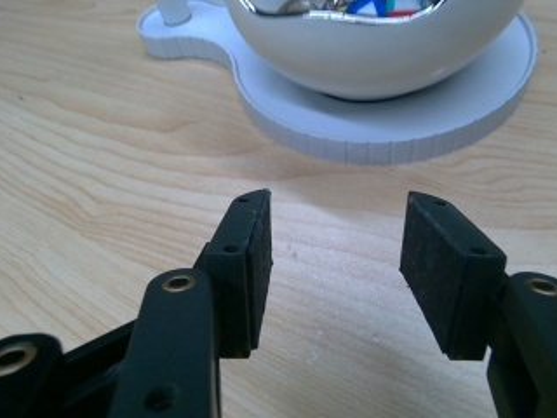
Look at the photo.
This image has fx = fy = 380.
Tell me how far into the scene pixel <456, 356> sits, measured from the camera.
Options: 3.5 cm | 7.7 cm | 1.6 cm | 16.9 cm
7.7 cm
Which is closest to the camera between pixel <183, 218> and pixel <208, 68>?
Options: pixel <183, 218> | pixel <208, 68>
pixel <183, 218>
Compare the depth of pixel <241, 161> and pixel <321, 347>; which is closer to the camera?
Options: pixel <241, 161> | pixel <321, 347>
pixel <321, 347>
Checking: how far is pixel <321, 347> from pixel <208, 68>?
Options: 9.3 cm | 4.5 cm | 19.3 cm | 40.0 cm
19.3 cm
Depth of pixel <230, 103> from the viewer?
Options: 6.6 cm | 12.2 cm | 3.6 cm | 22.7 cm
22.7 cm
